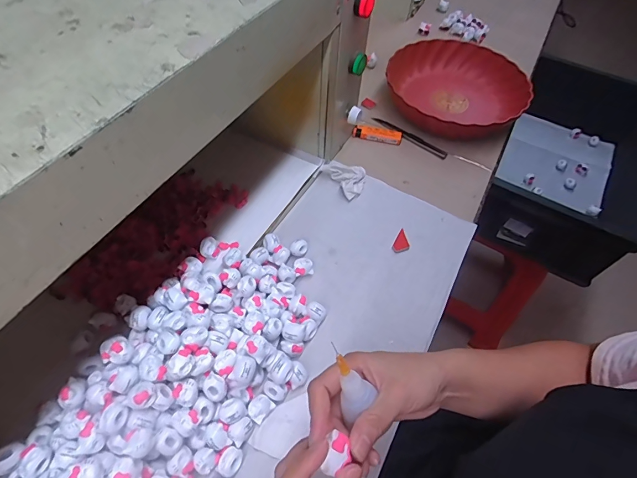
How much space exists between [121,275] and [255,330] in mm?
181

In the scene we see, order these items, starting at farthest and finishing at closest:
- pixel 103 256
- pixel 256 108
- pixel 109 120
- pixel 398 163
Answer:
pixel 398 163
pixel 256 108
pixel 103 256
pixel 109 120

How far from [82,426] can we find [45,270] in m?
0.179

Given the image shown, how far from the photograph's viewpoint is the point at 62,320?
1.407 ft

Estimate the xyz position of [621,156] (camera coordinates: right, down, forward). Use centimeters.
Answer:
(69.1, -18.9, 85.8)

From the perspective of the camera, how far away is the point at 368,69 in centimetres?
74.4

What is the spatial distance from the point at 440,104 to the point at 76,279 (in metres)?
0.624

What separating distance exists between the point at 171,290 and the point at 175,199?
16.2cm

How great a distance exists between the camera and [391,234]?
1.708ft

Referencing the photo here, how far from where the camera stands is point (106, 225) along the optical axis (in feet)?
0.824

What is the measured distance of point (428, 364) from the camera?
0.291 meters

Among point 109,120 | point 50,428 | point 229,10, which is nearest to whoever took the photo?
point 109,120

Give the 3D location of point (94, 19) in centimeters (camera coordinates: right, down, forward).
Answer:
(-16.3, -16.0, 27.4)

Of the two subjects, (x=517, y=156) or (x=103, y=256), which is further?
(x=517, y=156)

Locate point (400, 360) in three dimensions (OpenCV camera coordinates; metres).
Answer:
(0.063, 0.094, 0.289)

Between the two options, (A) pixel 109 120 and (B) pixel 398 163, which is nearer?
(A) pixel 109 120

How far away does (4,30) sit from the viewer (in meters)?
0.262

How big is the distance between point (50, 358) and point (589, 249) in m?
0.837

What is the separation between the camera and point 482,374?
1.031 ft

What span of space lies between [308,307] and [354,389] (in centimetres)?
18.4

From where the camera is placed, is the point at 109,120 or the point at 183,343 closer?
the point at 109,120

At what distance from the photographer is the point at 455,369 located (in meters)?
0.303

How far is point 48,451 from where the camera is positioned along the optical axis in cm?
32.5
